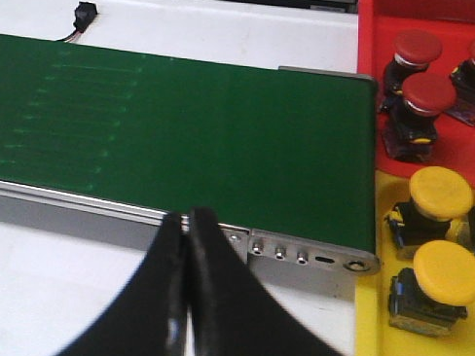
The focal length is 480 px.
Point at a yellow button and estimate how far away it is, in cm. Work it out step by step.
Pixel: (450, 273)
Opposite edges: (442, 303), (455, 243)
Apparent size = sqrt((455 - 442)^2 + (303 - 243)^2) = 61 px
Real size: about 3.7 cm
Distance from the camera = focal length * real size / apparent size = 480 * 3.7 / 61 = 29.1 cm
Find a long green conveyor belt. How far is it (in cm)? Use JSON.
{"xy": [266, 147], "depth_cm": 35.1}
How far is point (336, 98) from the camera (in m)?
0.38
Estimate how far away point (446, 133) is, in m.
0.43
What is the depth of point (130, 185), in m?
0.34
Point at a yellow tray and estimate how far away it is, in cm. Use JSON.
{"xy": [473, 339], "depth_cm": 32.0}
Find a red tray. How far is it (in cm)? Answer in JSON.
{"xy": [457, 14], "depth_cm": 51.2}
